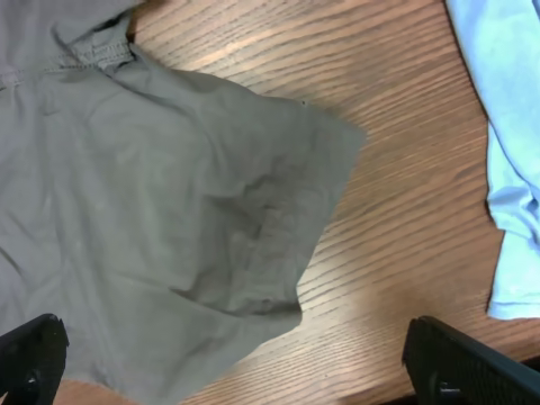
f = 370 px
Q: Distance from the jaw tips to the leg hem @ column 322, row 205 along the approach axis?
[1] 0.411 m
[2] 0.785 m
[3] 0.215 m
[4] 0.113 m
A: [3]
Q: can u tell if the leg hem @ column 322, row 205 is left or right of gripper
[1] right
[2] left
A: [1]
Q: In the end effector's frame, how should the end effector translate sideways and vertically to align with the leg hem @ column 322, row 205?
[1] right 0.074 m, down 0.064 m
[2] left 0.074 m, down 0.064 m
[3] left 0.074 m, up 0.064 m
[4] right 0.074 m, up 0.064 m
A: [1]
